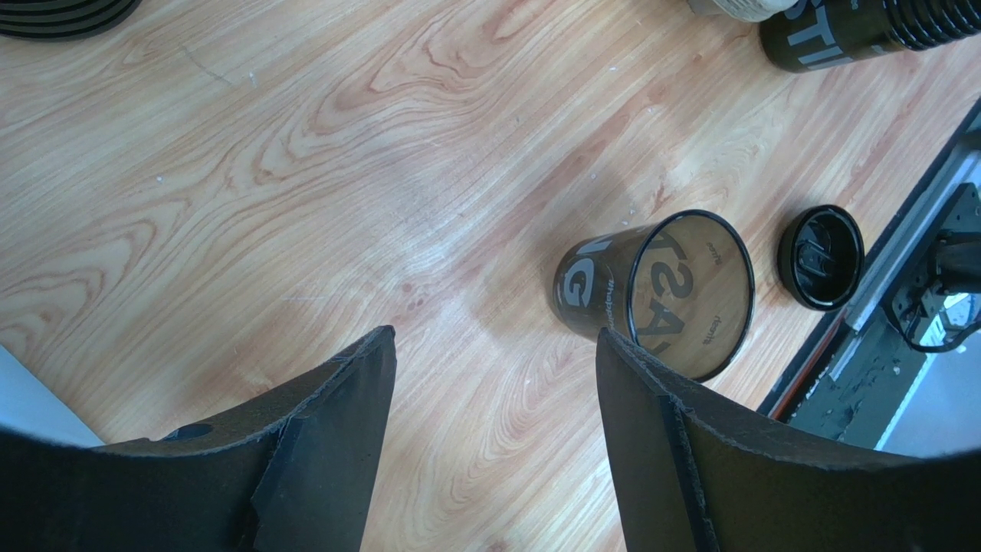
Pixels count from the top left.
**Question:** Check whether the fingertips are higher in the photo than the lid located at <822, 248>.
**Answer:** no

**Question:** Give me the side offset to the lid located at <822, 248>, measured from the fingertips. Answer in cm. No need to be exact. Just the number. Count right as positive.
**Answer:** 28

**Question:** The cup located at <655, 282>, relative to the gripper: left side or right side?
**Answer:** right

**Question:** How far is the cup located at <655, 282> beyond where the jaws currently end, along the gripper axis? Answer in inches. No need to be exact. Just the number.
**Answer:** 4

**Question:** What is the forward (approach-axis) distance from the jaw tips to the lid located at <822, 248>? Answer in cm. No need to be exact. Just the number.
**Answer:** 21

